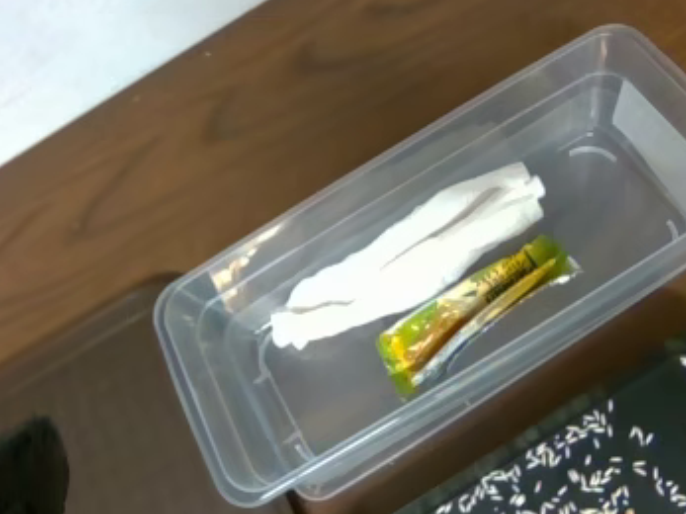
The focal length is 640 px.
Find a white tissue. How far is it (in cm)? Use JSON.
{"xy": [479, 212], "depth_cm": 41.3}
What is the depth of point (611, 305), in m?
0.402
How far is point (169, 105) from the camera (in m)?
0.539
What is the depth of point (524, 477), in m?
0.379
